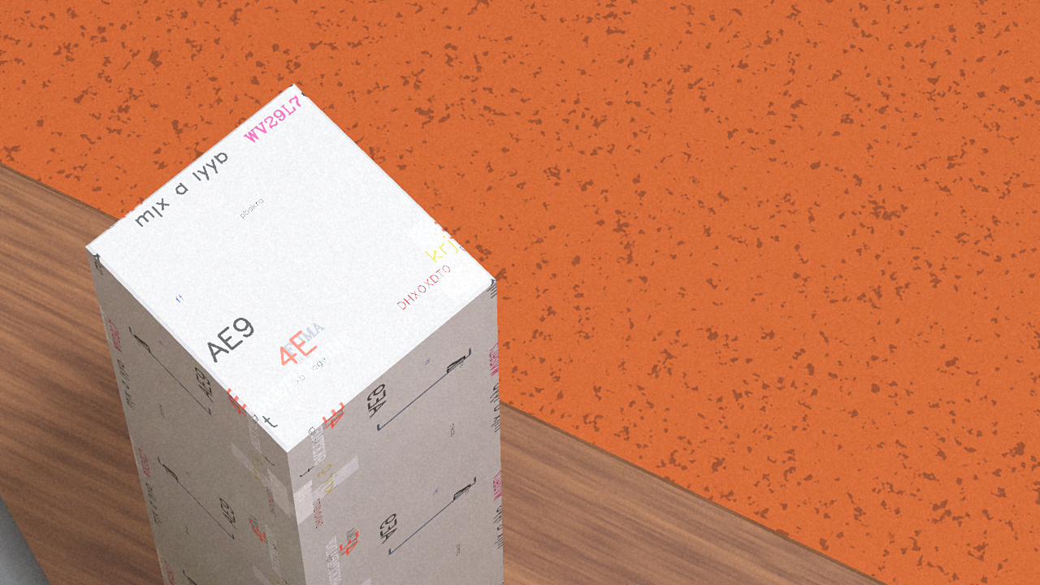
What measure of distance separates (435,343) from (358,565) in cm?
9.1

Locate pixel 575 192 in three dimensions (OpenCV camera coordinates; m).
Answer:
(0.031, -0.055, 2.118)

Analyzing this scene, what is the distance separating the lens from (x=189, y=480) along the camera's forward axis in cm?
94.5

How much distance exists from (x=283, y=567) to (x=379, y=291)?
9.4 cm

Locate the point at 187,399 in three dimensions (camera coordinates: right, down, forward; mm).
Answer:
(-78, 25, 891)

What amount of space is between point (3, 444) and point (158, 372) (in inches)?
7.74

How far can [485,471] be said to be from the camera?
3.136 feet

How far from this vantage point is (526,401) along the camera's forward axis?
2.060 meters

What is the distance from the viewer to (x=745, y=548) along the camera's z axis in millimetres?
1066

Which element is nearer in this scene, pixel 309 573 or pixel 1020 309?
pixel 309 573

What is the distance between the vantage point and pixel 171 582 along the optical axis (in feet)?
3.435

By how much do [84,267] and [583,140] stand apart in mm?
1041

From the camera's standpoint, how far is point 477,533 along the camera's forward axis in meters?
0.985

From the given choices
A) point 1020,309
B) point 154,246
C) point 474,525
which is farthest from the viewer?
point 1020,309

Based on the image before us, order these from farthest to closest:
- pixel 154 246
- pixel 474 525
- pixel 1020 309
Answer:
1. pixel 1020 309
2. pixel 474 525
3. pixel 154 246

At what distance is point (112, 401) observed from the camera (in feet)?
3.569

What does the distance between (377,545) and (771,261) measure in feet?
3.863

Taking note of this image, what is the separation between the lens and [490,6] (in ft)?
7.126

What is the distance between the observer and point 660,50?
7.081 ft

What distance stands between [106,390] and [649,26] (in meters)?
1.108

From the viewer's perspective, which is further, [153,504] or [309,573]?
[153,504]

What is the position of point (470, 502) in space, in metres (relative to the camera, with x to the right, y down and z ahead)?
(-0.013, 0.053, 0.964)
